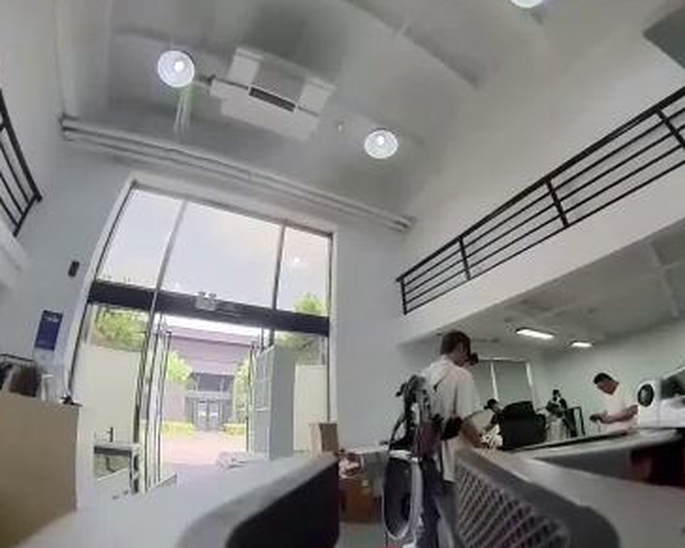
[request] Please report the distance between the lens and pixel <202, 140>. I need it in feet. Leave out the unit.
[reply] 12.2
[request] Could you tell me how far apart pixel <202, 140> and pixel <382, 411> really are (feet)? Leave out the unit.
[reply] 14.6
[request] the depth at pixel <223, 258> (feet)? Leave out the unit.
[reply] 12.4
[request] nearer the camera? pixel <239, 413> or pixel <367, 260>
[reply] pixel <239, 413>
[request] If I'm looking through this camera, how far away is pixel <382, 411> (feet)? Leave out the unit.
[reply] 11.4
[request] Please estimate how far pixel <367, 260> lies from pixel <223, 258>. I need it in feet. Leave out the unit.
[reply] 6.7
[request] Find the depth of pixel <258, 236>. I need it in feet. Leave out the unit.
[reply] 13.6
